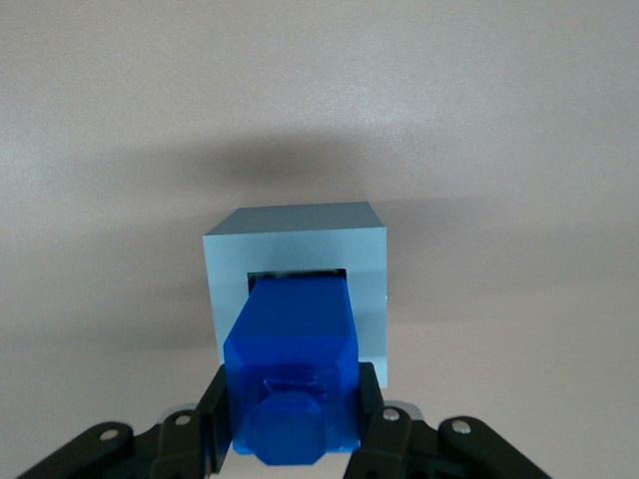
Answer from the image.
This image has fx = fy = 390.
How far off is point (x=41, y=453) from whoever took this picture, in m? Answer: 0.312
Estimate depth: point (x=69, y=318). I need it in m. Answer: 0.286
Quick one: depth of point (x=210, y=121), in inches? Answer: 10.0
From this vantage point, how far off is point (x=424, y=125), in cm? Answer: 25.6
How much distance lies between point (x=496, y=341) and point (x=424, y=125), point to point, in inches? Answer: 6.7
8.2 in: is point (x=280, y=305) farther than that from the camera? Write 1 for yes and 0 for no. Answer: 0
